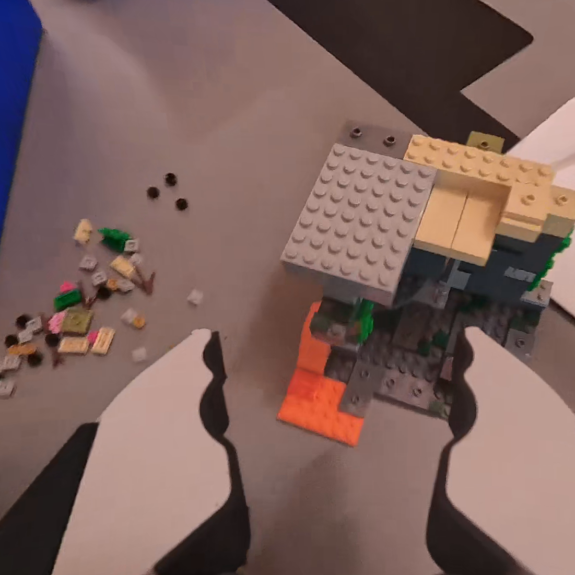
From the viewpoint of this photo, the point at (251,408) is 24.6 centimetres away.
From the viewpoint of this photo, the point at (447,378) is 21.8 centimetres away.
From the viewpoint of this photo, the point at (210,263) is 30.1 centimetres away.
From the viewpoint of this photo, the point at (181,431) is 8.6 centimetres away.
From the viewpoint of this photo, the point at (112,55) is 42.2 centimetres away.
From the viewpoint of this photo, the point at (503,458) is 7.1 centimetres away.
